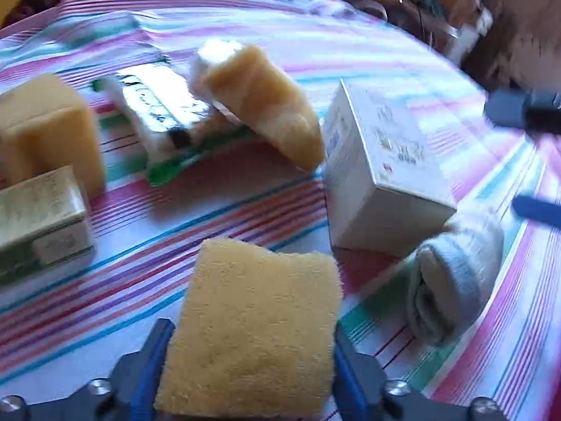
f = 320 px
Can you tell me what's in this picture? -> A dark gripper is around a tan, sponge-like block on a colorful striped cloth, with small boxes, a shiny packet, a rolled-up pale cloth item and other tan pieces nearby.
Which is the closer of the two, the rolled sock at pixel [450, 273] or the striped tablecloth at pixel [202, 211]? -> rolled sock
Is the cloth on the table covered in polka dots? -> No, it has stripes.
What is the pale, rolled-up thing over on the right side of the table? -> It is a rolled-up piece of soft fabric that looks like a sock.
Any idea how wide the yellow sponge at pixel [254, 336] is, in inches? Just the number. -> 2.1
